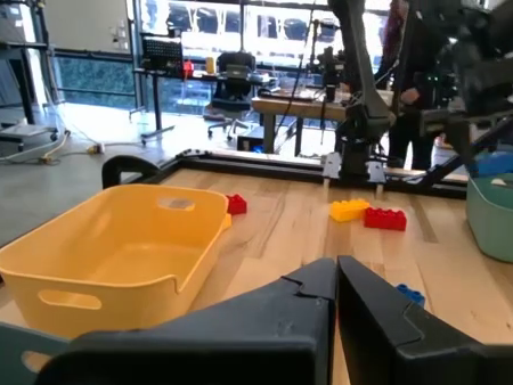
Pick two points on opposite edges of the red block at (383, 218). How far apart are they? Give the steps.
True span ≈ 6.3 cm
Opposite edges: (365, 217), (406, 221)
Span in pixels = √((406 − 365)² + (221 − 217)²) = 41 px
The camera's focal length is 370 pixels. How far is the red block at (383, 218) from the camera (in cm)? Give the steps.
Distance = focal length × true span ÷ span in pixels = 370 × 6.3 ÷ 41 = 56.9 cm
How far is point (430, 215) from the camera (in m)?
0.640
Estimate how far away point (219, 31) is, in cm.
413.9
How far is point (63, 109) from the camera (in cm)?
456.9
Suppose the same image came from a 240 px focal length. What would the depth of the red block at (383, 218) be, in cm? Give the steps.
Distance = focal length × true span ÷ span in pixels = 240 × 6.3 ÷ 41 = 36.9 cm
